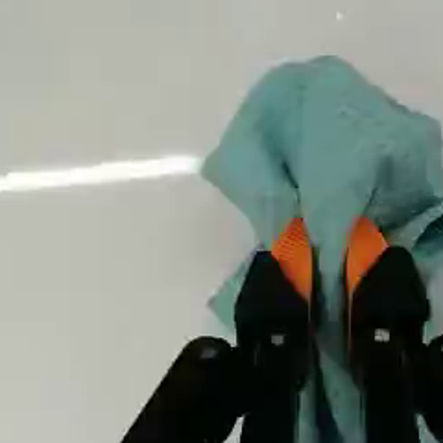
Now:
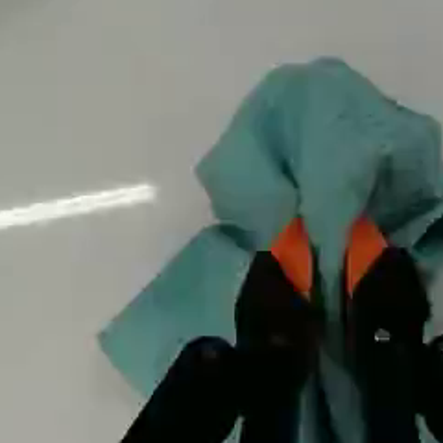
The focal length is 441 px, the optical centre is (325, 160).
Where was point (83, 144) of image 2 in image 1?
[231, 64]
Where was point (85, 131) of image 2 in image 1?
[232, 52]
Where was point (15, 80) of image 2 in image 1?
[161, 2]
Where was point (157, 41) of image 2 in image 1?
out of view
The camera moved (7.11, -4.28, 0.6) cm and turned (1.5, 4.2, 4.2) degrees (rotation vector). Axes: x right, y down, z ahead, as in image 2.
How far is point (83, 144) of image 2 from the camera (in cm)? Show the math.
In image 1: (231, 64)
Lens distortion: small
With the camera's turn undone = (231, 64) rotated by (-1.5, -4.2, -4.2) degrees = (191, 83)
Shift in x = 191 - 83 = 108 px
Pixels from centre = 191 - 325 = -134 px
Depth = (focal length * move right - pixels from centre * move ahead) / shift = (441 * 7.11 - (-134) * 0.6) / 108 = (3135.51 - (-80.4)) / 108 = 3215.91 / 108 = 29.8 cm
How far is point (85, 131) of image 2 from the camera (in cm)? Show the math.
In image 1: (232, 52)
Lens distortion: small
With the camera's turn undone = (232, 52) rotated by (-1.5, -4.2, -4.2) degrees = (191, 71)
Shift in x = 191 - 85 = 106 px
Pixels from centre = 191 - 325 = -134 px
Depth = (focal length * move right - pixels from centre * move ahead) / shift = (441 * 7.11 - (-134) * 0.6) / 106 = (3135.51 - (-80.4)) / 106 = 3215.91 / 106 = 30.3 cm
